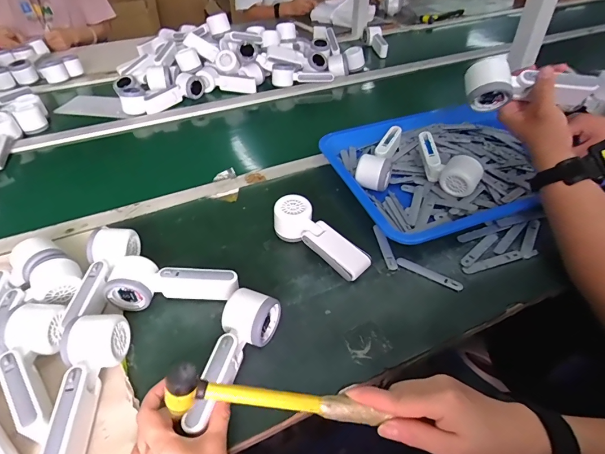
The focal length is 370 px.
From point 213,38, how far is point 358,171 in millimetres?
701

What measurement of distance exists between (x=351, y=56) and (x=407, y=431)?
1.059m

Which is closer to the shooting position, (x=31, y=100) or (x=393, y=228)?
(x=393, y=228)

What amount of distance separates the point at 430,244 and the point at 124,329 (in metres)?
0.439

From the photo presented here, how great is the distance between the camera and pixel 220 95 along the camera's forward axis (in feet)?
3.407

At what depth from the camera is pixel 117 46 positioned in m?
1.413

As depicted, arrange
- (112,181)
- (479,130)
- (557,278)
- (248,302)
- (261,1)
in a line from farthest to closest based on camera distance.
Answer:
(261,1) > (112,181) > (479,130) > (557,278) > (248,302)

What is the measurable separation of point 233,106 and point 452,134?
57.5 cm

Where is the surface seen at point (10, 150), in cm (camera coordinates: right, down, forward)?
(-63.3, -16.6, 79.8)

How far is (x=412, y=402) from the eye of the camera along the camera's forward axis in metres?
0.305

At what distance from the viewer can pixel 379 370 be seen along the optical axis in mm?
431

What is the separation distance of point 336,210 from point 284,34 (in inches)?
29.62

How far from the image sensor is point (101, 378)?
41.8 centimetres

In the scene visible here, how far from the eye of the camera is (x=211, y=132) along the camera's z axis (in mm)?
1180

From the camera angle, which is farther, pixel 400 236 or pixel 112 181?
pixel 112 181

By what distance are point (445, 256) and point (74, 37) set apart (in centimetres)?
162.7

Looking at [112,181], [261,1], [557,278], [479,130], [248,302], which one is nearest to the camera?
[248,302]

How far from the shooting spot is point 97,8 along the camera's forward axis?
1.515 m

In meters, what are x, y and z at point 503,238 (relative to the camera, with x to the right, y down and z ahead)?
(0.321, 0.018, 0.589)

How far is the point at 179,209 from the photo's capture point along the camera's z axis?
64.4 cm

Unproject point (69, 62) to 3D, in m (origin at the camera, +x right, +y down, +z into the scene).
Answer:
(-0.693, -0.490, 1.096)

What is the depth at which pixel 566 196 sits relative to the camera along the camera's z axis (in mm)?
516

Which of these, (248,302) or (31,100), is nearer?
(248,302)
